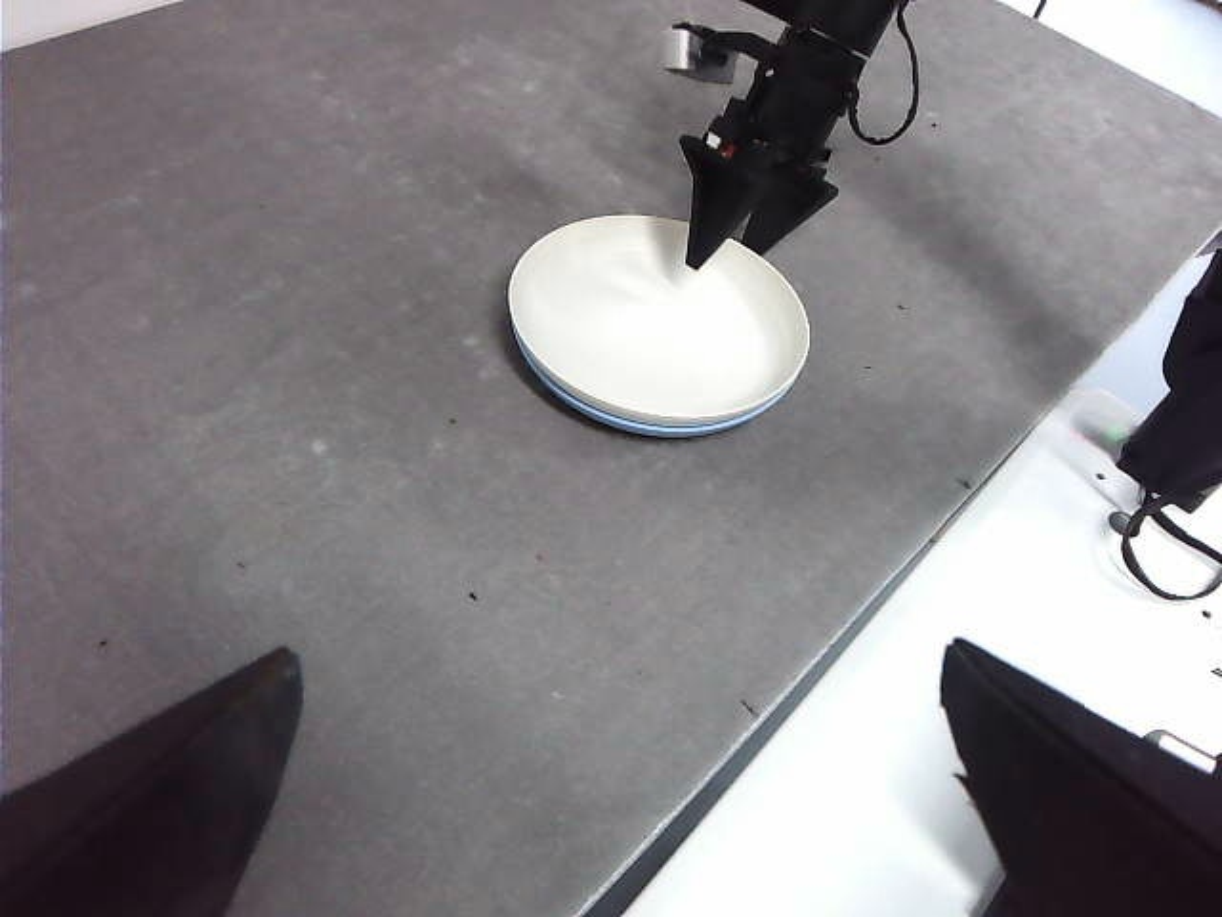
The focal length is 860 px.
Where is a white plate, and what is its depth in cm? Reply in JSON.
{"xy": [663, 342], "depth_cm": 59.0}
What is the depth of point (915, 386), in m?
0.61
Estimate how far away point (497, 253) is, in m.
0.64
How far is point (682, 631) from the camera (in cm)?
47.8
